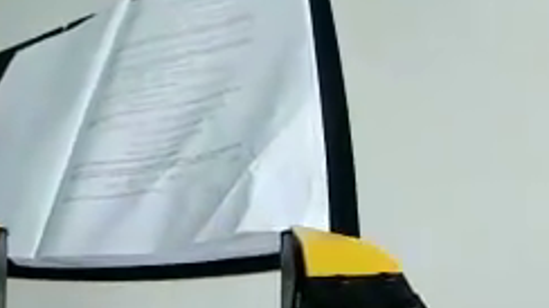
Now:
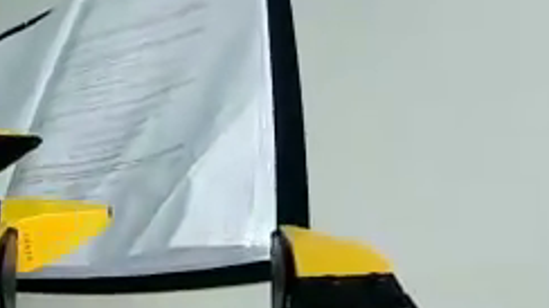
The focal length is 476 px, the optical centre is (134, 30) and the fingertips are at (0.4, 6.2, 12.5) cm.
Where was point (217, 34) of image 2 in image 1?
[266, 44]
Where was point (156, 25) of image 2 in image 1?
[204, 34]
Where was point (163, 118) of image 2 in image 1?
[218, 119]
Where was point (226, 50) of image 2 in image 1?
[276, 59]
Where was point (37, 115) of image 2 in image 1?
[87, 115]
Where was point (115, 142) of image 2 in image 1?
[172, 140]
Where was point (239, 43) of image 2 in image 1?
[289, 53]
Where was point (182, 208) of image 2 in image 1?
[246, 200]
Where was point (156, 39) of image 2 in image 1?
[205, 46]
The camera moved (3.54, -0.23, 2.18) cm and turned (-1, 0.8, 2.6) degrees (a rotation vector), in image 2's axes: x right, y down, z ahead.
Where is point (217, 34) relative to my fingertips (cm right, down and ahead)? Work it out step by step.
Same point in image 1: (266, 44)
Lens distortion: too large to triangulate
Depth by eye ≈ 30.7 cm
Right of the camera = (x - centre x) × depth / focal length = (217 - 134) × 30.7 / 476 = 5.4 cm
Down from the camera = (y - centre y) × depth / focal length = (34 - 30) × 30.7 / 476 = 0.3 cm
Offset = (right, down, depth) - fingertips = (5.4, 0.3, 30.7) - (0.4, 6.2, 12.5) = (5.0, -5.9, 18.2) cm
Between the fingers? no
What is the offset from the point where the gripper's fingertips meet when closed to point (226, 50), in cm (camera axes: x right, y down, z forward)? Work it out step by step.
Same point in image 1: (276, 59)
Lens distortion: too large to triangulate
Depth by eye ≈ 28.8 cm
Right of the camera = (x - centre x) × depth / focal length = (226 - 134) × 28.8 / 476 = 5.6 cm
Down from the camera = (y - centre y) × depth / focal length = (50 - 30) × 28.8 / 476 = 1.2 cm
Offset = (right, down, depth) - fingertips = (5.6, 1.2, 28.8) - (0.4, 6.2, 12.5) = (5.2, -5.0, 16.3) cm
Between the fingers? no
